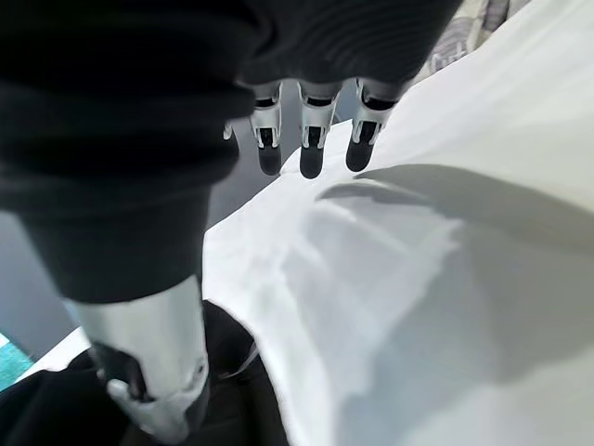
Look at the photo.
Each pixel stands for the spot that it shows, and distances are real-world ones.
**Calculate the distance from the point at (371, 423) to the point at (549, 414). A rough figure will do.**
8 centimetres

**Is the point at (243, 78) at less than 7 centimetres from the camera? Reply YES or NO.**
NO

**Please determine how far apart the point at (198, 327) and the point at (243, 78) are. A rough figure will do.**
9 centimetres

**Given the point at (144, 229) and the point at (371, 423), return the one farther from the camera.**
the point at (371, 423)

**The point at (570, 301) — depth? A rough figure will do.**
14 centimetres

**distance camera the point at (198, 327)
A rough figure will do.**
8 centimetres

